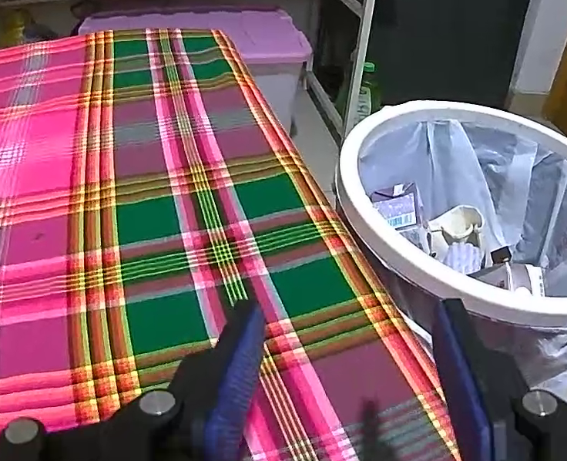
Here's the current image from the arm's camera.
1. Looking at this photo, what's the depth of the point at x=105, y=192 in centimetres?
28.5 centimeters
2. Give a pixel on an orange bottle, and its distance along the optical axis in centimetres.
No orange bottle visible
3. Where in the image can you see a pink-green plaid cloth?
x=45, y=237
